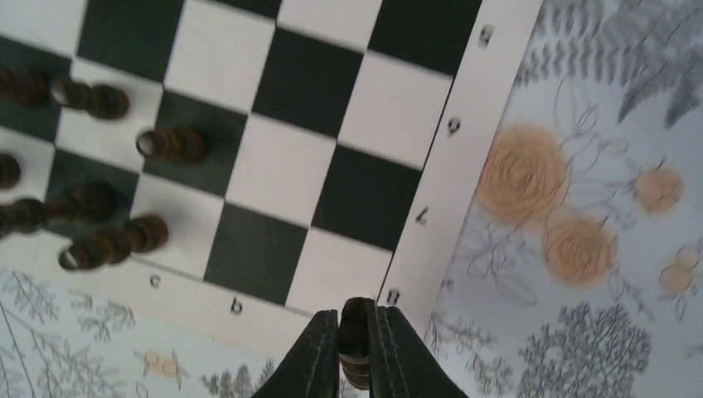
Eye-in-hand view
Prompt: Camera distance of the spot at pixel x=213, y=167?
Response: That's 15 cm.

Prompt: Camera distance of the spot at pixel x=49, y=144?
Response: That's 15 cm.

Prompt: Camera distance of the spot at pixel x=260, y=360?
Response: That's 16 cm.

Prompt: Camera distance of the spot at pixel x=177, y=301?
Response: That's 15 cm.

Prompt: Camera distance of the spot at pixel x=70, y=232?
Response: That's 15 cm.

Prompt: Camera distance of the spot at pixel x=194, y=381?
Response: That's 16 cm.

